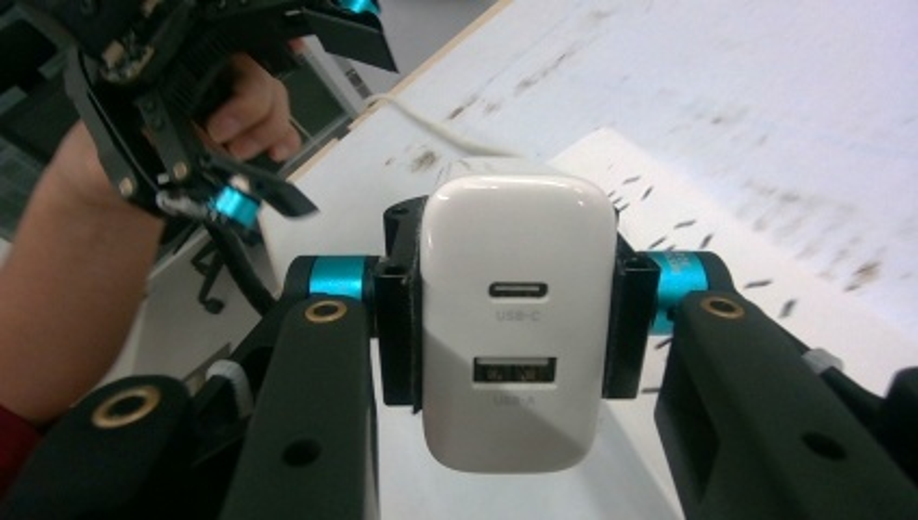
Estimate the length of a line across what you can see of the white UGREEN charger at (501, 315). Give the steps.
Actual size ≈ 3.3 cm
Endpoints: (423, 315), (607, 315)
Size in the image = 607 - 423 = 184 px
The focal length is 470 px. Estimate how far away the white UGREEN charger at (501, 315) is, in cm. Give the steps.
Distance = focal length × actual size / size in the image = 470 × 3.3 / 184 = 8.4 cm
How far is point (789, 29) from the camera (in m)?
0.292
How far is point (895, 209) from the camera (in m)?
0.193
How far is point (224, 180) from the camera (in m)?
0.178
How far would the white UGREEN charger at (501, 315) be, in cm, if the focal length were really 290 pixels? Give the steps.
Distance = focal length × actual size / size in the image = 290 × 3.3 / 184 = 5.2 cm
